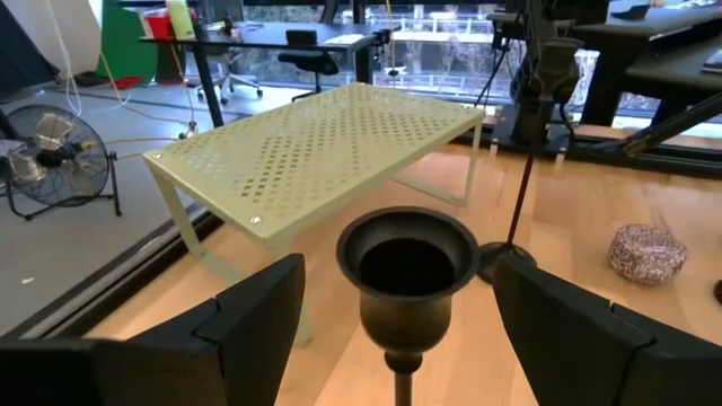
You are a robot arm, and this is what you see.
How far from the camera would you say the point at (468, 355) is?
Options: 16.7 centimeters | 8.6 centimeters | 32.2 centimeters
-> 32.2 centimeters
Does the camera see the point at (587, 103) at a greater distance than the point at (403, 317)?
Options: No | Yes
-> Yes
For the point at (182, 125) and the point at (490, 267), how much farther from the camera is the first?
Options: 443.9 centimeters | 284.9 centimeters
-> 284.9 centimeters
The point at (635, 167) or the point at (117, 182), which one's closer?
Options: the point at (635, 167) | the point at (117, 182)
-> the point at (635, 167)
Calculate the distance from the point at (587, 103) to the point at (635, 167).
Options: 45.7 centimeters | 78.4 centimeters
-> 45.7 centimeters
